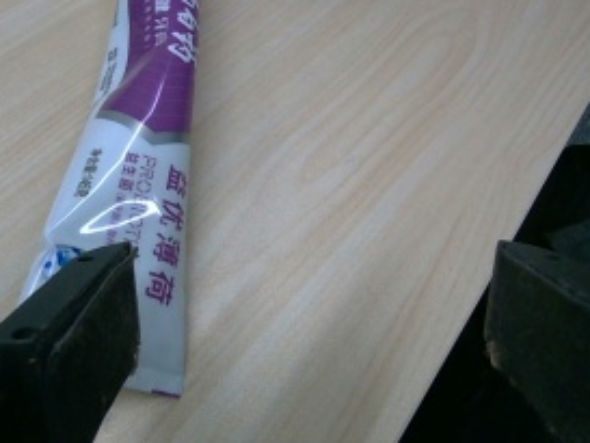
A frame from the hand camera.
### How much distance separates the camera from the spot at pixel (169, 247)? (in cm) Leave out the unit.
12.1

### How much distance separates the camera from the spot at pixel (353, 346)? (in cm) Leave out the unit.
13.0

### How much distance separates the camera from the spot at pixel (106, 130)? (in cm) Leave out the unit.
12.8

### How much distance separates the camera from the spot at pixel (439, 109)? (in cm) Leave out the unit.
18.3

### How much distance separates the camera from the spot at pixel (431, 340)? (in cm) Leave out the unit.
13.3

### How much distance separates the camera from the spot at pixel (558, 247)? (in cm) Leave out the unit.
27.3

